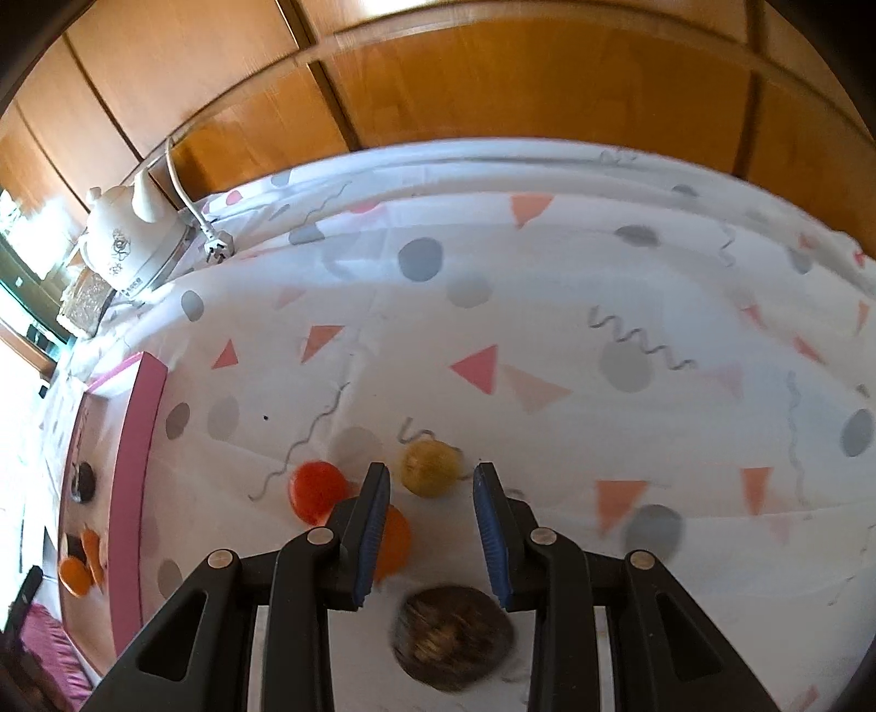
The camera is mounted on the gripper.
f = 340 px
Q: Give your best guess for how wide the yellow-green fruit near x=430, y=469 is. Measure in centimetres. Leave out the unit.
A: 2.6
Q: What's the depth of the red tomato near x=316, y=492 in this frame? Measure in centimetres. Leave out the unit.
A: 14.0
